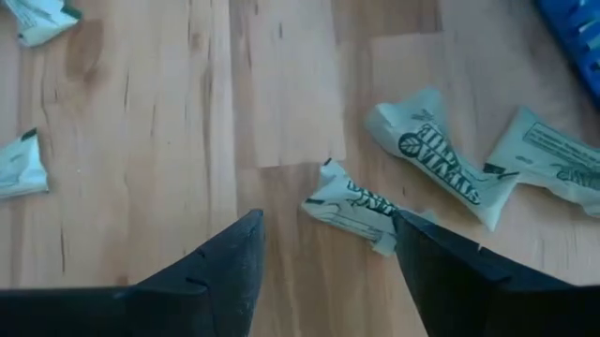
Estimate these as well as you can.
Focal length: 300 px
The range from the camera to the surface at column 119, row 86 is 5.1 inches.
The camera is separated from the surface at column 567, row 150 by 4.2 inches.
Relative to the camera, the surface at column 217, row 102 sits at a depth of 4.9 inches.
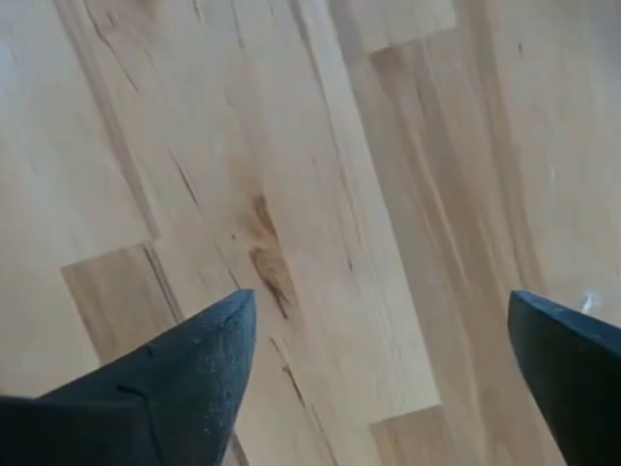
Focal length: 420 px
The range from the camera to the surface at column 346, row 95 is 6.2 inches.
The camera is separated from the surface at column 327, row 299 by 6.7 inches.
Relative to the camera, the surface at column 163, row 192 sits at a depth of 6.7 inches.
